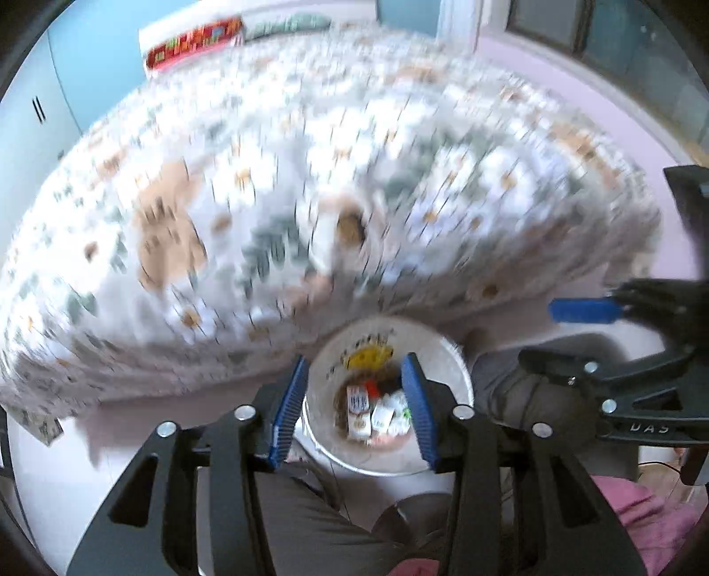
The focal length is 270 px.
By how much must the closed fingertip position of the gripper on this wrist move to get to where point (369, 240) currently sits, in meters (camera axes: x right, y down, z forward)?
(0.011, -0.080, 0.097)

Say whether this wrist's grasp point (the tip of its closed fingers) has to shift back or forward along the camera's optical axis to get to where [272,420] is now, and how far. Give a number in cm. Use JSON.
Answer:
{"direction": "back", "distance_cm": 5.5}

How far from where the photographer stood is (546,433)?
0.197 feet

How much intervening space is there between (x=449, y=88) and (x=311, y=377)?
504 mm

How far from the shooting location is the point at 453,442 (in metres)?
0.067

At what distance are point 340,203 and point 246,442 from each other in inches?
7.49

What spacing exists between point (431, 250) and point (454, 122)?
0.160m

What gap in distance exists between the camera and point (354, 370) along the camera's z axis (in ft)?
1.831

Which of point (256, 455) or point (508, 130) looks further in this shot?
point (508, 130)

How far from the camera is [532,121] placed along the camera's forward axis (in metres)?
0.299

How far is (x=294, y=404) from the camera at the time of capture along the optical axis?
0.308ft

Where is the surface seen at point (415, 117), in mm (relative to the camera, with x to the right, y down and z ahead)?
(64, -196, 250)

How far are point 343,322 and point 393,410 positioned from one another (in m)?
0.347

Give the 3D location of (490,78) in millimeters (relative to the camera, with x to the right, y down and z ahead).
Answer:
(308, -501, 421)

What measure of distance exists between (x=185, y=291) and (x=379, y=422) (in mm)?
488

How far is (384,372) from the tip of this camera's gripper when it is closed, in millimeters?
482

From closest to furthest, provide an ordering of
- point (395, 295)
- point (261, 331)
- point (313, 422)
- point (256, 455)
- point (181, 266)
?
1. point (256, 455)
2. point (181, 266)
3. point (261, 331)
4. point (395, 295)
5. point (313, 422)

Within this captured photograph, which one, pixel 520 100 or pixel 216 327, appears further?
pixel 520 100

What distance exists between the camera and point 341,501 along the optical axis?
19.79 inches

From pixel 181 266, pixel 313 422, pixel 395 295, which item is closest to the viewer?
pixel 181 266

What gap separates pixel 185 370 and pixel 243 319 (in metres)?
0.145

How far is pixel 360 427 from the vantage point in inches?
20.72

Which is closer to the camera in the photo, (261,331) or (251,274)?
(251,274)

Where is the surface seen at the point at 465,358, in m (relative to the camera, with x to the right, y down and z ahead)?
(0.277, 0.166, 0.649)

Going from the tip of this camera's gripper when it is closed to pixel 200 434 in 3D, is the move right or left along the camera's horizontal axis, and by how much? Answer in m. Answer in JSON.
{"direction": "left", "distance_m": 0.052}

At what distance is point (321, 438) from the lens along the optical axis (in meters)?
0.349

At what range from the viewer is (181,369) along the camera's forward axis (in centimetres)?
27.2
